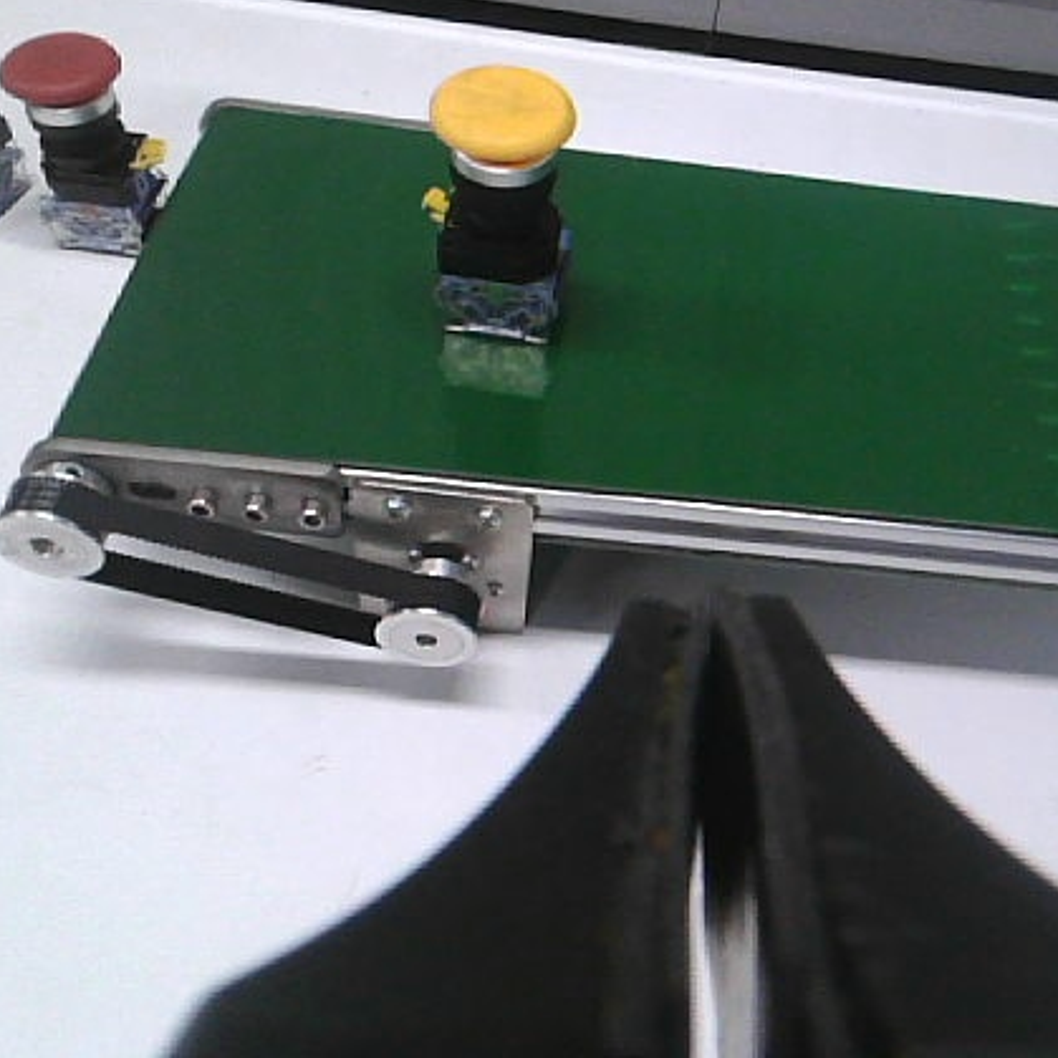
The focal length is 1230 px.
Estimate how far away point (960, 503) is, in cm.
34.8
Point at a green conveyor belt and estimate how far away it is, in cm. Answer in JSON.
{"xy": [781, 339], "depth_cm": 38.2}
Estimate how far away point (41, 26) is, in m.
0.553
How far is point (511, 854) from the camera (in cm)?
7.4
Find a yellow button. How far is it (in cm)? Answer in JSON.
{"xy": [498, 112], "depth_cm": 31.9}
